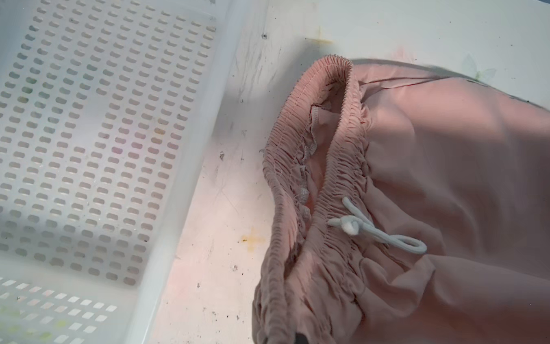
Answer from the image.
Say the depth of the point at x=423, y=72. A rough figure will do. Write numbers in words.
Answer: Thirty-one centimetres
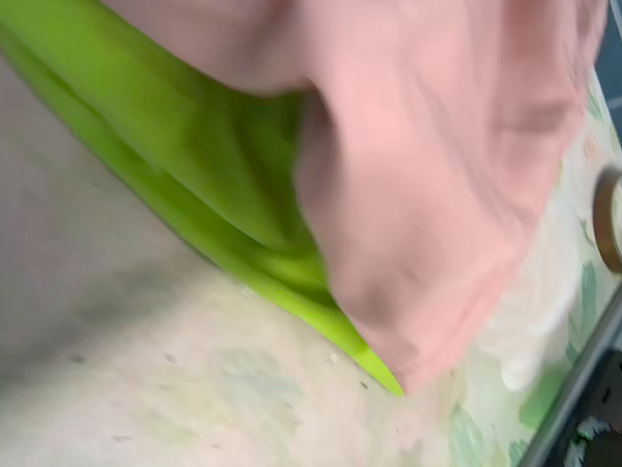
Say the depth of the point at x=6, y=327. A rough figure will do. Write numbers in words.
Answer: Seventeen centimetres
